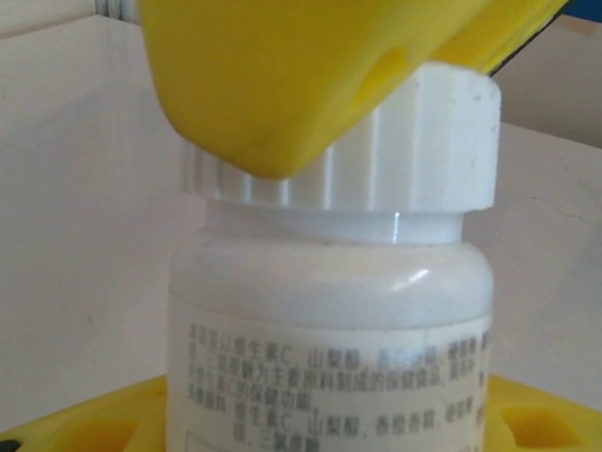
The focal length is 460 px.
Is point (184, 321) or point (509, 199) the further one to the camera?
point (509, 199)

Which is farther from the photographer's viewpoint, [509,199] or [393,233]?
[509,199]

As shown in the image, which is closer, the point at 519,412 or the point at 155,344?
the point at 519,412

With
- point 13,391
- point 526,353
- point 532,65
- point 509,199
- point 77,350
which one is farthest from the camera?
point 532,65

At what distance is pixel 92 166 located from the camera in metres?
0.35

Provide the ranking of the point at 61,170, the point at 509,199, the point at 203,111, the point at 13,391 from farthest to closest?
the point at 509,199
the point at 61,170
the point at 13,391
the point at 203,111

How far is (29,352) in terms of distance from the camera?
217mm

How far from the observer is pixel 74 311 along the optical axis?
0.789 ft

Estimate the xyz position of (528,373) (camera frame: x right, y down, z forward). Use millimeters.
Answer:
(126, 81, 254)

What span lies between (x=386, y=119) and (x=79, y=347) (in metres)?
0.22

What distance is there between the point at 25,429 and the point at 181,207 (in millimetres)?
268

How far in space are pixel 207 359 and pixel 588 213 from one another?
1.474 feet

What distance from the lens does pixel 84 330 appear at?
0.762ft

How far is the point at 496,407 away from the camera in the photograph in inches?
2.64

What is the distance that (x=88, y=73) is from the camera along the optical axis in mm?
481

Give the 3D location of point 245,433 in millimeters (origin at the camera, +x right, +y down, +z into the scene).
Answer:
(-6, 22, 50)

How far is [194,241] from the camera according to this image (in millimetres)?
58

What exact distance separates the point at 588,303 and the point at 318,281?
33.0 cm

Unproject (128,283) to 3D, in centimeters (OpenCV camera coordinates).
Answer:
(-9.7, 3.2, 26.2)

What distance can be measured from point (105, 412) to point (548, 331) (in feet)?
0.93

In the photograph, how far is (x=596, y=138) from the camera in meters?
0.59

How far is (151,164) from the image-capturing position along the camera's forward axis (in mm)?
364

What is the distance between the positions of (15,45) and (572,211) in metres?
0.60
